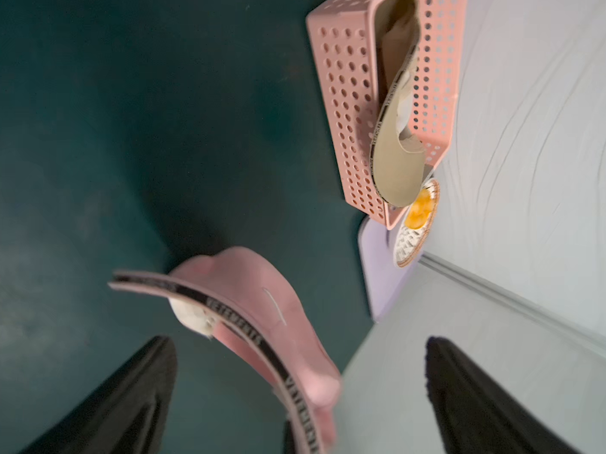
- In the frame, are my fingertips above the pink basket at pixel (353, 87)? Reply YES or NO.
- NO.
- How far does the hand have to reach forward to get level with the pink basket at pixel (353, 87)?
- Around 24.5 cm.
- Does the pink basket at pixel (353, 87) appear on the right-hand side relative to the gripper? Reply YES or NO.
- YES.
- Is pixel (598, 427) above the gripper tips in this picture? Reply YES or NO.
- NO.
